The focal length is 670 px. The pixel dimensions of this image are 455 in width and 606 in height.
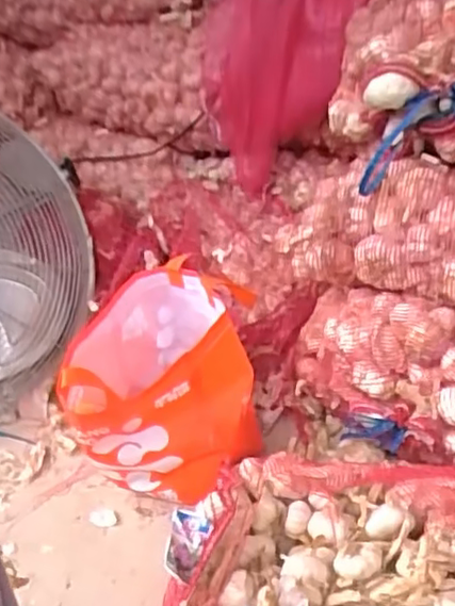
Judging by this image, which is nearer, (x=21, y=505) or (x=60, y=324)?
(x=21, y=505)

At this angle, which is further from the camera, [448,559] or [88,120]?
[88,120]

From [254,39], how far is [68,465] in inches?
29.07

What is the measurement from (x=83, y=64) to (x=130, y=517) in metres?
0.845

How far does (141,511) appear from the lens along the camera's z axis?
89.0 centimetres

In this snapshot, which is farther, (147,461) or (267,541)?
(147,461)

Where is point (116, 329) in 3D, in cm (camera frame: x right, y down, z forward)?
(-14.9, 3.7, 90.5)

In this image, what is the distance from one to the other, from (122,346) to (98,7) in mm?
695

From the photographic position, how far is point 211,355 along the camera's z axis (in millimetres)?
806

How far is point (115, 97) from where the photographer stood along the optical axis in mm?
1291

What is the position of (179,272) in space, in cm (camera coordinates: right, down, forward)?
(-6.4, -3.9, 91.4)

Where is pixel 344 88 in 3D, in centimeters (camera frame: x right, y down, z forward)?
(14.3, -25.7, 86.1)

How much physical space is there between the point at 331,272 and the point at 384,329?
0.096 metres

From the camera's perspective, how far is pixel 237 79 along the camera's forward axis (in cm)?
117.0

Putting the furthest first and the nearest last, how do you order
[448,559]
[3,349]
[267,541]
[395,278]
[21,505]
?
[3,349] > [21,505] > [395,278] > [267,541] > [448,559]

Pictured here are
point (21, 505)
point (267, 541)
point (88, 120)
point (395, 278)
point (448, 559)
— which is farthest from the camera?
point (88, 120)

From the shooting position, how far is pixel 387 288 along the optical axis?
2.691 ft

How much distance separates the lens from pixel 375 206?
2.706 ft

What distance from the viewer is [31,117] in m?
1.497

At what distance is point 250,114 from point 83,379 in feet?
1.964

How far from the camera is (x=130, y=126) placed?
132.3 cm

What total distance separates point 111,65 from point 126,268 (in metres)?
0.398

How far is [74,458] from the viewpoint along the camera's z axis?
39.34 inches
